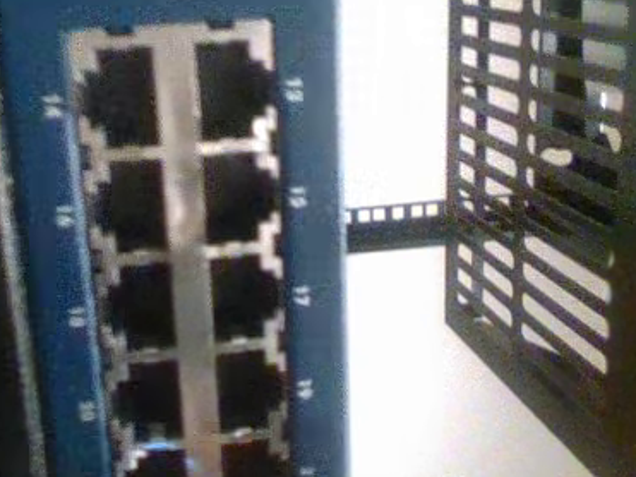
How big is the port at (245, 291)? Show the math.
Actual size ≈ 1.2 cm
Opposite edges: (243, 256), (248, 337)
Apparent size = √((248 - 243)² + (337 - 256)²) = 81 px
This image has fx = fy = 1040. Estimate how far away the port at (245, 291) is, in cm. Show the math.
Depth = focal length × actual size / apparent size = 1040 × 1.2 / 81 = 15.4 cm
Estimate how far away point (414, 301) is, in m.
3.914
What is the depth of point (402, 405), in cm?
427.3
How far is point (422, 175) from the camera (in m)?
1.064
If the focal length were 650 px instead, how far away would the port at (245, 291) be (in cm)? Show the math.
Depth = focal length × actual size / apparent size = 650 × 1.2 / 81 = 9.6 cm
